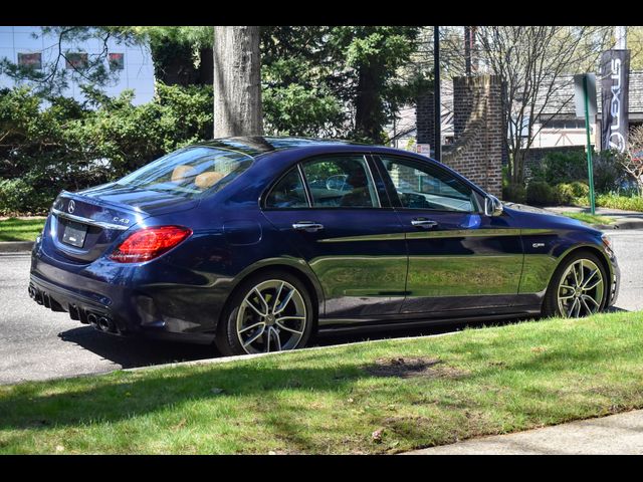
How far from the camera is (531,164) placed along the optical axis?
33.2m

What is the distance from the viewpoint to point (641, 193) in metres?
29.6

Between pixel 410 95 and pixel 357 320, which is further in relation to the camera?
pixel 410 95

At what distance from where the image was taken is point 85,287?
6949 millimetres

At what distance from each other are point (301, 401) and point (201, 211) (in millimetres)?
2059

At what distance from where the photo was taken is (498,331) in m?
7.47

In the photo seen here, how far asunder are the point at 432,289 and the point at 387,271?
0.48 metres

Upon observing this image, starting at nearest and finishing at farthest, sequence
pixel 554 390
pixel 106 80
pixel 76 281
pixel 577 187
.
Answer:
1. pixel 554 390
2. pixel 76 281
3. pixel 106 80
4. pixel 577 187

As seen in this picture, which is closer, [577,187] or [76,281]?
[76,281]

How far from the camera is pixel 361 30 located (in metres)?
25.7

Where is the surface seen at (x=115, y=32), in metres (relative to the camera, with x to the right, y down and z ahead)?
(-4.75, -4.80, 23.31)

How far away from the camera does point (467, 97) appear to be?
28.1m

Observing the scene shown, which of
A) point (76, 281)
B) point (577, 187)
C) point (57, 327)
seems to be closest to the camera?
point (76, 281)

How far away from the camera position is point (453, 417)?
5.18m

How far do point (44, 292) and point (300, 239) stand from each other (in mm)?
1925

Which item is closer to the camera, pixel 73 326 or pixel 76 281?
pixel 76 281

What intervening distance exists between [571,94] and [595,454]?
3980 cm

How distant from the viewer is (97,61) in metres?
24.3

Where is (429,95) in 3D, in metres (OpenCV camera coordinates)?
(3.02, -4.06, 28.28)

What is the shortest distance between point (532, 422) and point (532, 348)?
1.56 m

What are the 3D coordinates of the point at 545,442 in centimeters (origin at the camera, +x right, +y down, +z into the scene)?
(109, 98, 494)

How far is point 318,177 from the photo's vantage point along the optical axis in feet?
25.2

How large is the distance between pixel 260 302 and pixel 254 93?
21.8 feet
